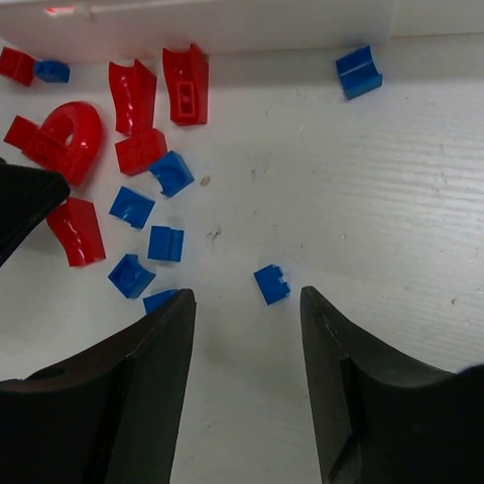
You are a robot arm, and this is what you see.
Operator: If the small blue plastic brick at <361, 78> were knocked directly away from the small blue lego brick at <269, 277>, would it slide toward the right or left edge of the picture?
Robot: Right.
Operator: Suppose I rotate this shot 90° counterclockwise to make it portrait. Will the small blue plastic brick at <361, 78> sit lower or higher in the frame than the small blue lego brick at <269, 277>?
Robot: Higher.
